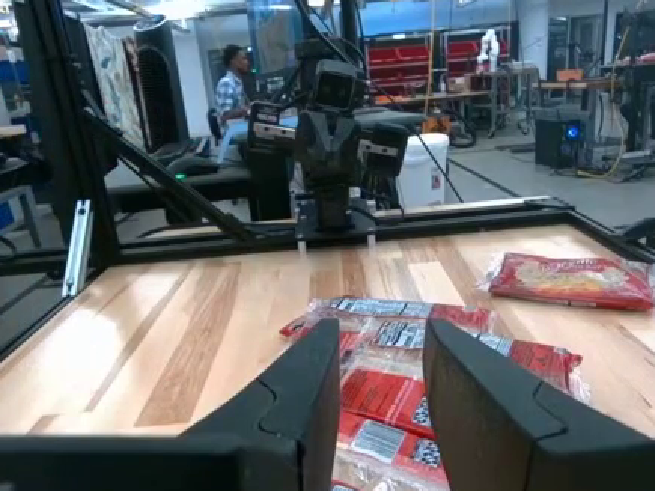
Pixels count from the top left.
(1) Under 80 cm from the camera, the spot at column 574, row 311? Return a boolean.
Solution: True
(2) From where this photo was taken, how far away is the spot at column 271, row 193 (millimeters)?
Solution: Roughly 1129 mm.
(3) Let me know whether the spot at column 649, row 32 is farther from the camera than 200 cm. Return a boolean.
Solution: True
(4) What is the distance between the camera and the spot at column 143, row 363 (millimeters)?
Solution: 478 mm or so.
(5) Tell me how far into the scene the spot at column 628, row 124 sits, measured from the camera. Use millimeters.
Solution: Roughly 4455 mm from the viewpoint.
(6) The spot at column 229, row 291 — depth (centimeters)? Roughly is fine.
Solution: Roughly 63 cm from the viewpoint.
